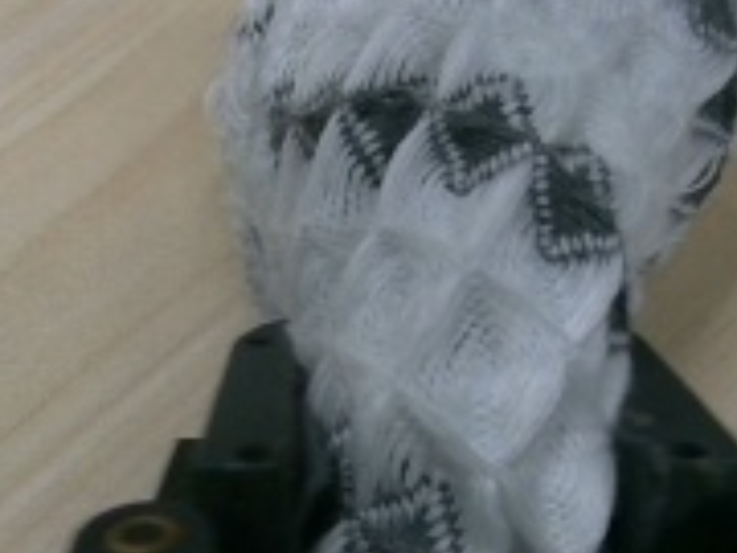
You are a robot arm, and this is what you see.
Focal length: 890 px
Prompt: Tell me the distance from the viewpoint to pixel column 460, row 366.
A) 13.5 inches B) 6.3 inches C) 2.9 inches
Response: C

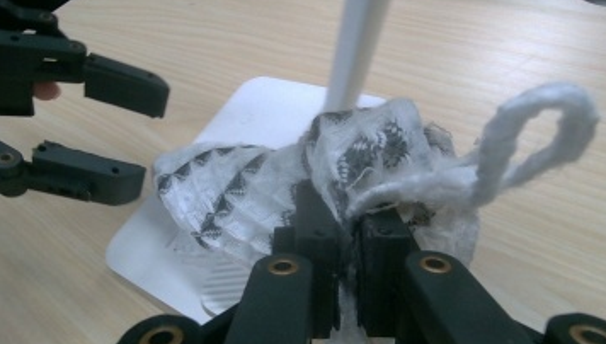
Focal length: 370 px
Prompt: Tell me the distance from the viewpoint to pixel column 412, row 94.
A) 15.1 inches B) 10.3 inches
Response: B

